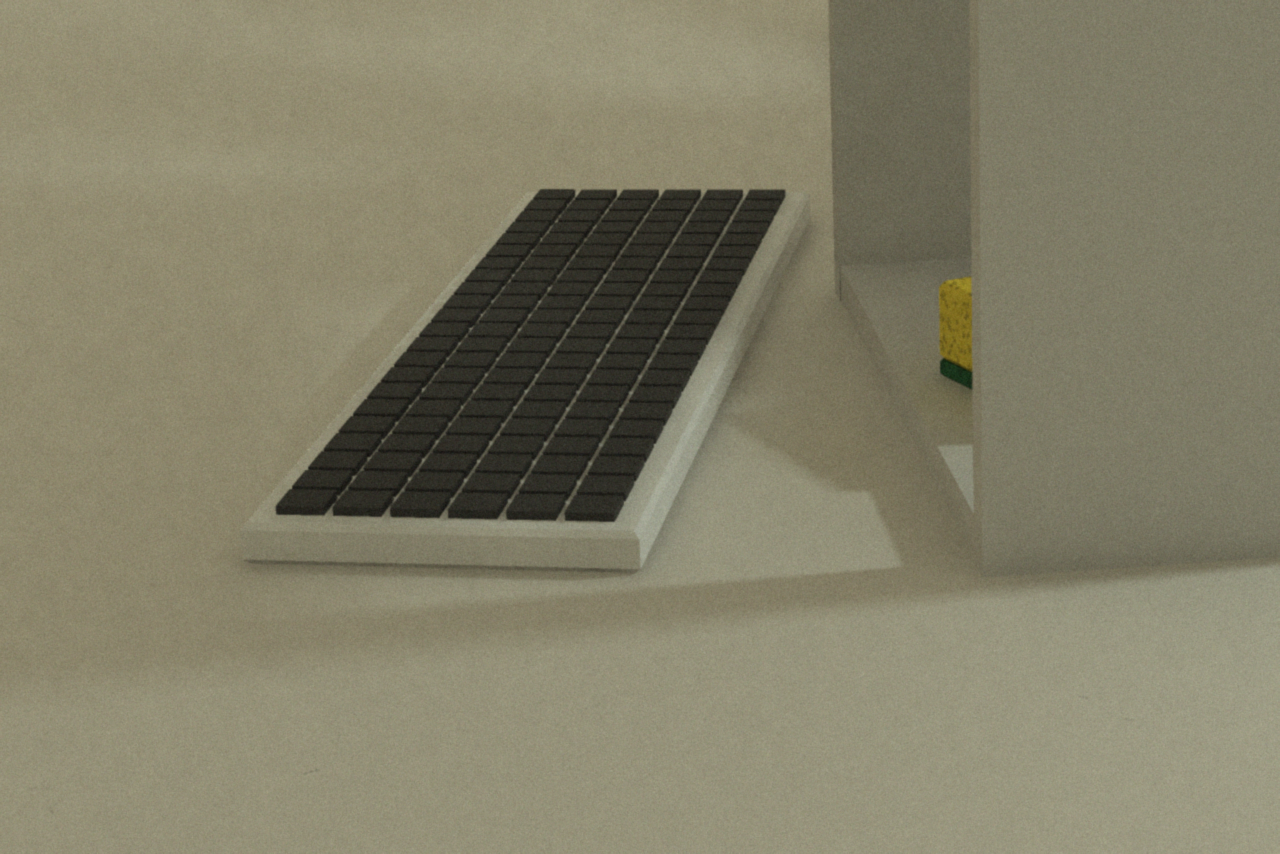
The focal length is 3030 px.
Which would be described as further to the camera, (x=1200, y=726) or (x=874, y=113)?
(x=874, y=113)

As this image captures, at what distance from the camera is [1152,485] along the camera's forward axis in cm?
92.9

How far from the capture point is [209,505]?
102.8 cm

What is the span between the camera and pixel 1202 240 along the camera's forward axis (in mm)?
906

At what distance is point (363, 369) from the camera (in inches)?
46.02

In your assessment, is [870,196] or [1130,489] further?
[870,196]

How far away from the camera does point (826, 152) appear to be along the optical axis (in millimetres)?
1477

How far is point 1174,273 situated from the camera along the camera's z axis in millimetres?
908

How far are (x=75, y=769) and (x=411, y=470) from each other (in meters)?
0.21

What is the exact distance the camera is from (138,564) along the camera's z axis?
977mm

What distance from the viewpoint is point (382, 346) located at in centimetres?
119.7

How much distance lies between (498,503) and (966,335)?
0.19 meters

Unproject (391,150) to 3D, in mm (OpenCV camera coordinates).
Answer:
(-125, -139, 1521)

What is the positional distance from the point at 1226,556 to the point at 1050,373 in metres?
0.08

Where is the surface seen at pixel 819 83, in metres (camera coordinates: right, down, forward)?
(0.097, -0.185, 1.629)

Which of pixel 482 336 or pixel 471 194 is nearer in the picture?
pixel 482 336

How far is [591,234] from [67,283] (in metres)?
0.23
